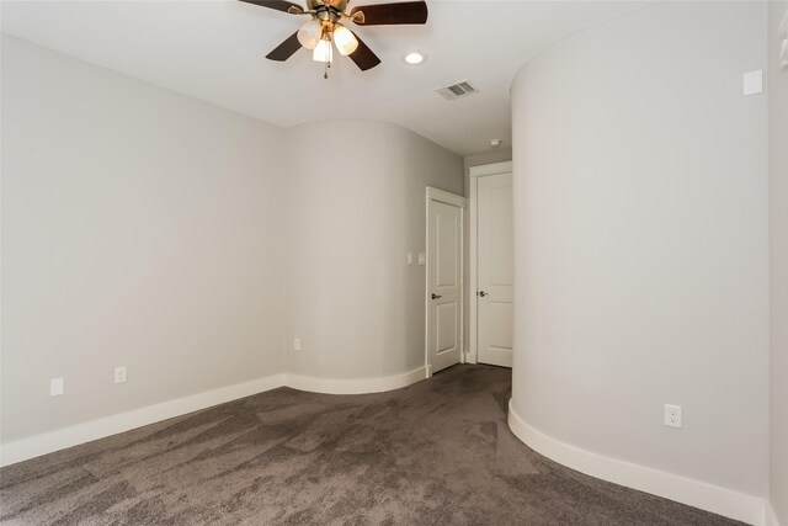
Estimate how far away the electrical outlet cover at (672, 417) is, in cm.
220.5
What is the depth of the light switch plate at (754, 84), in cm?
201.0
